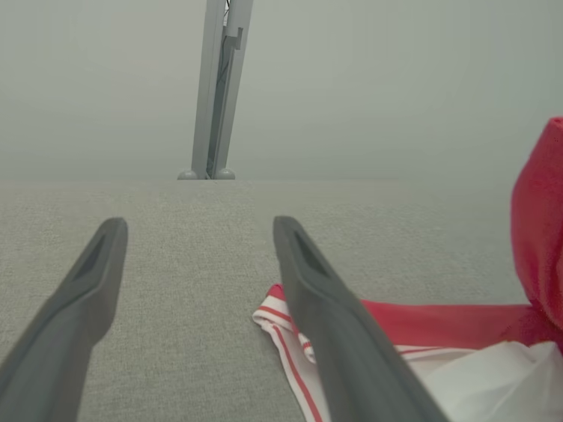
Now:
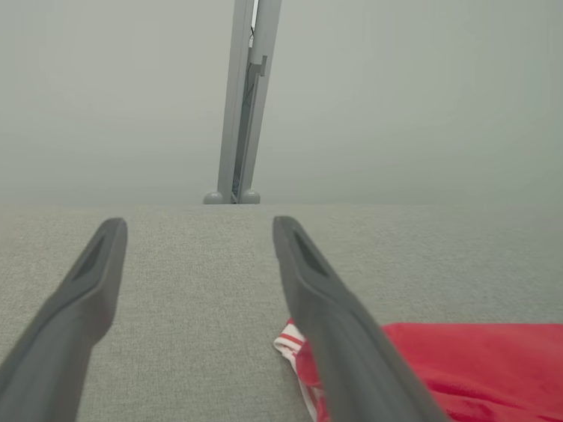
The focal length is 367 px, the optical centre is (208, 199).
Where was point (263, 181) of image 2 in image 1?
[238, 158]
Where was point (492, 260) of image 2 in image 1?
[468, 232]
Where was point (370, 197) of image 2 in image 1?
[344, 179]
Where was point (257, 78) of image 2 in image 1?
[233, 52]
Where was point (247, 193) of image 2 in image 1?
[221, 172]
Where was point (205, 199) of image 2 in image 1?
[179, 177]
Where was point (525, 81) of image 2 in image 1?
[496, 63]
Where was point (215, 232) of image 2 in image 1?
[189, 206]
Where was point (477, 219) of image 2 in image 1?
[451, 195]
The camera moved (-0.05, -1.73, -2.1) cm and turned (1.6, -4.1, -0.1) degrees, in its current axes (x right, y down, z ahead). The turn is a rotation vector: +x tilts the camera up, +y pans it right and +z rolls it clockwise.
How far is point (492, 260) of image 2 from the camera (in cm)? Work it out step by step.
In image 1: (468, 232)
Lens distortion: too large to triangulate
Estimated depth ≈ 36.6 cm
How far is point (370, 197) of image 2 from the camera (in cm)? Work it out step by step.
In image 1: (344, 179)
Lens distortion: small
Corrected for the turn = (344, 179) rotated by (-1.6, 4.1, 0.1) degrees = (375, 189)
Disparity in y = 189 - 197 = -8 px, too small to triangulate
Estimated depth ≈ 81.1 cm
